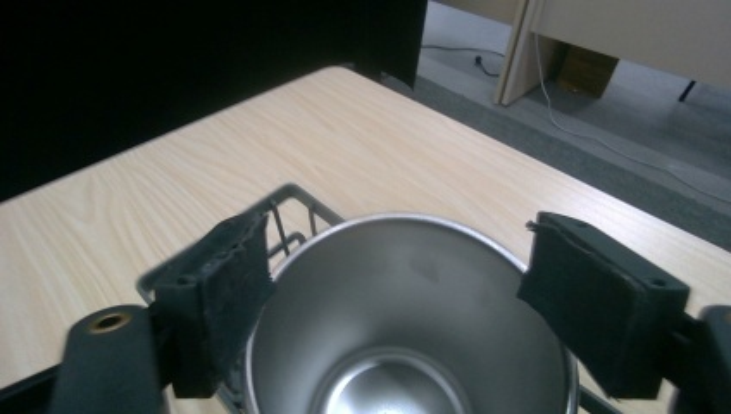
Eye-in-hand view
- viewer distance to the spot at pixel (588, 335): 7.7 centimetres.
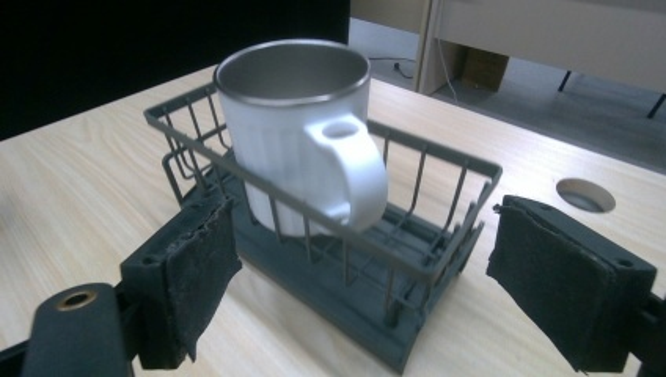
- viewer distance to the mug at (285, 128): 16.4 centimetres.
